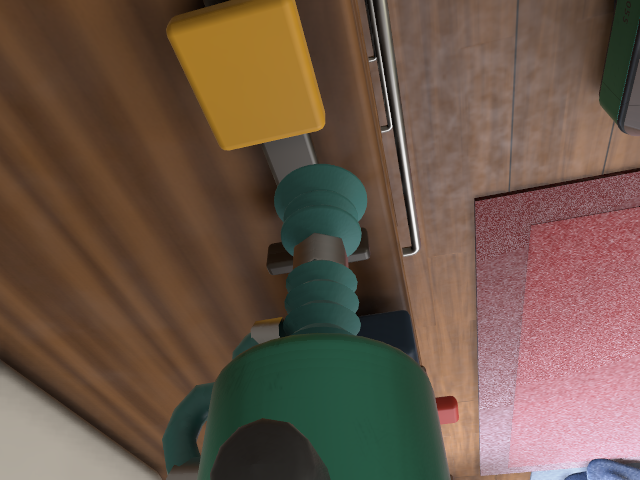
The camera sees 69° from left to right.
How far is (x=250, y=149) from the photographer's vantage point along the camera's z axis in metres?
0.249

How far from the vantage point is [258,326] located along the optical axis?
0.314 feet

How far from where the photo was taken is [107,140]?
24.5cm

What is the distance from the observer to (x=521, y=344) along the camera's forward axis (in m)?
2.077

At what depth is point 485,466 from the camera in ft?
10.309

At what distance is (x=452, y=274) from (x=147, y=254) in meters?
1.598

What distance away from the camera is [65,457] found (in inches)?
16.96

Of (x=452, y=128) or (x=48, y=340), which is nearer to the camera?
(x=48, y=340)

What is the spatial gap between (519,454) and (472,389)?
0.959 meters

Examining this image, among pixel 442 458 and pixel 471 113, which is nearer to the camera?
pixel 442 458

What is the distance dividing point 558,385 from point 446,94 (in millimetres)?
1792

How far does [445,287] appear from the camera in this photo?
182.9 cm

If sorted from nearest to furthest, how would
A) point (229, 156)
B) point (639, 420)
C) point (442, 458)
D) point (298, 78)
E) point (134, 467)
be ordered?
1. point (442, 458)
2. point (298, 78)
3. point (229, 156)
4. point (134, 467)
5. point (639, 420)

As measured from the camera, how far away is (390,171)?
1.433 m

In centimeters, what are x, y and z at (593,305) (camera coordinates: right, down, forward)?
(110.7, 26.5, 187.6)

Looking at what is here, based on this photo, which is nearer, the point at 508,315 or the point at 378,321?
the point at 378,321

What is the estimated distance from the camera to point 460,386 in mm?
2394

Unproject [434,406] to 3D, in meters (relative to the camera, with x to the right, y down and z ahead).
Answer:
(0.019, 0.027, 0.075)

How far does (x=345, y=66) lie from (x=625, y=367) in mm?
2568

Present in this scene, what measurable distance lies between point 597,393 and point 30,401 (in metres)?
2.700

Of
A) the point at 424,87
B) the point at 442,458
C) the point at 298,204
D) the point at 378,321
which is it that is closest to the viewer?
the point at 442,458

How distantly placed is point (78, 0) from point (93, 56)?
0.024 meters

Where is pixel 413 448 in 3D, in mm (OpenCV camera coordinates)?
(13, 28, 63)
